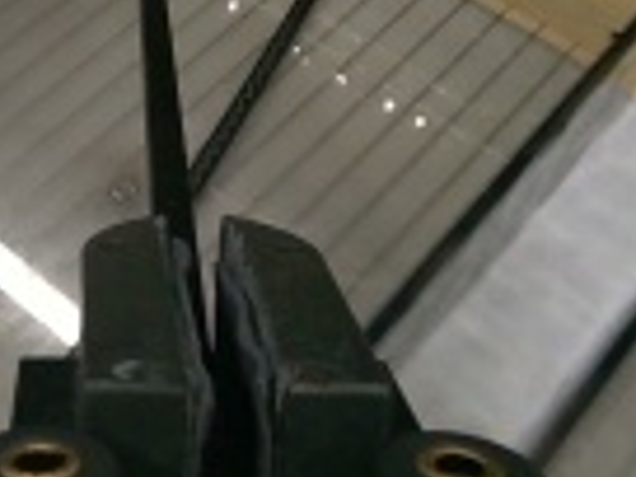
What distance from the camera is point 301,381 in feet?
0.244

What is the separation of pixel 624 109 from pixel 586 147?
2.0 cm

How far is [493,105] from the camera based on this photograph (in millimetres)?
276

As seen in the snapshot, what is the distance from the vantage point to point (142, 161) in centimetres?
24.9

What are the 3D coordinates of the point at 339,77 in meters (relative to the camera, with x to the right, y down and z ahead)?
(0.004, -0.042, 0.274)

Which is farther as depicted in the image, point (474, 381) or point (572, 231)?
point (572, 231)

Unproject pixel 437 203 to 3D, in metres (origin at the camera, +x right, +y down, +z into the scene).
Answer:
(0.027, -0.009, 0.257)

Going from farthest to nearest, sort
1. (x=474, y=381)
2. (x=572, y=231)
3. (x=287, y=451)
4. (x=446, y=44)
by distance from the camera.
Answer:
(x=446, y=44)
(x=572, y=231)
(x=474, y=381)
(x=287, y=451)

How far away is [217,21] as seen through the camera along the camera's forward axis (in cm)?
27.7

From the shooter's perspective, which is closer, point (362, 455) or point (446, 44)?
point (362, 455)

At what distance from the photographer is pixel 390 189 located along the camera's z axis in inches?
10.14

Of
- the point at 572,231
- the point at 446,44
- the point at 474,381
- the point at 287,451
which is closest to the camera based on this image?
the point at 287,451

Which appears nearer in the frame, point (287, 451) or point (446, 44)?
point (287, 451)

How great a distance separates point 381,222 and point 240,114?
0.044 m

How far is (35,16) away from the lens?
267 mm

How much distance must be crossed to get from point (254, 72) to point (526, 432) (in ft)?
0.359

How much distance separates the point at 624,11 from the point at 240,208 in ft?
0.380

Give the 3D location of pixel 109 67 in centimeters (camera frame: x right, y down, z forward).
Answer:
(-5.5, -4.5, 26.2)

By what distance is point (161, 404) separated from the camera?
0.073 m

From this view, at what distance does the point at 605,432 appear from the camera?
23.4 centimetres

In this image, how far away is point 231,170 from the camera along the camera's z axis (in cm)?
25.4

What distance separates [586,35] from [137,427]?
243mm
